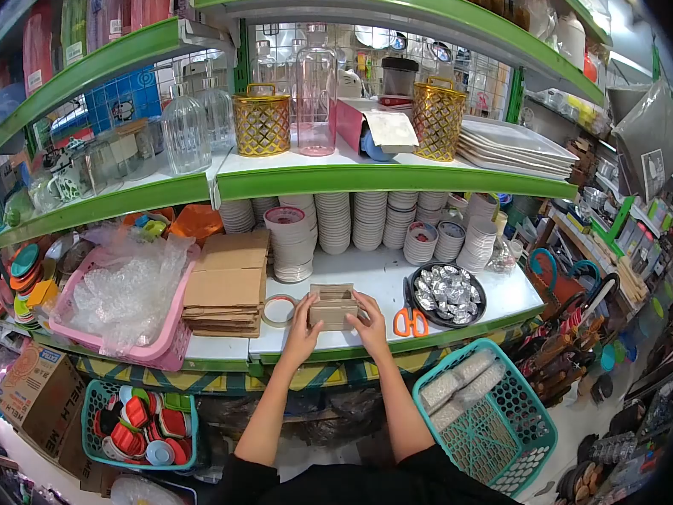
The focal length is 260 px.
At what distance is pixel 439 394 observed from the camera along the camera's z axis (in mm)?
545

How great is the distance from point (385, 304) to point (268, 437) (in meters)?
0.41

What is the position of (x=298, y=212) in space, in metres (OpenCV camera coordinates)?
(-0.087, -0.092, 0.597)

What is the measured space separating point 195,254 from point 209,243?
4.4cm

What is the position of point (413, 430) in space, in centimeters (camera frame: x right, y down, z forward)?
(14.3, 31.8, 37.4)

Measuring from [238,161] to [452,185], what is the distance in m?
0.37

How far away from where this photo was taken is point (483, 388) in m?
0.54

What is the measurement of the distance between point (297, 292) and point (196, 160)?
402 mm

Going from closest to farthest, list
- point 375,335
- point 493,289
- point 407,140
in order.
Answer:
point 407,140, point 375,335, point 493,289

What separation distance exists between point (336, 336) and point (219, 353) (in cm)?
26.5

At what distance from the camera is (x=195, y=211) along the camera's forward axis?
691 millimetres

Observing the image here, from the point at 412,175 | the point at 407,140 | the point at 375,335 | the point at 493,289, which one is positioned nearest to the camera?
the point at 407,140

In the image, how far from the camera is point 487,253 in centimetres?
66.4

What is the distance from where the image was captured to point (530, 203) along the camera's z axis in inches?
91.55

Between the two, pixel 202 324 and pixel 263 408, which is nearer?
pixel 263 408

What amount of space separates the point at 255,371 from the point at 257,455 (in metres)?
0.23

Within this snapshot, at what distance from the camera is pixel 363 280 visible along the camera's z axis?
0.70 m

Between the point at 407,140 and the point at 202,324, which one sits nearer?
the point at 407,140

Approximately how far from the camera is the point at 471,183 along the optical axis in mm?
418

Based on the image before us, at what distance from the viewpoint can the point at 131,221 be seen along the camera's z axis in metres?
0.64

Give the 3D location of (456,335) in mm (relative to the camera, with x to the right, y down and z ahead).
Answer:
(346, 236, 665)

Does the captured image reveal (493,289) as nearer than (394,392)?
No

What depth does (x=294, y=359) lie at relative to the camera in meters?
0.46
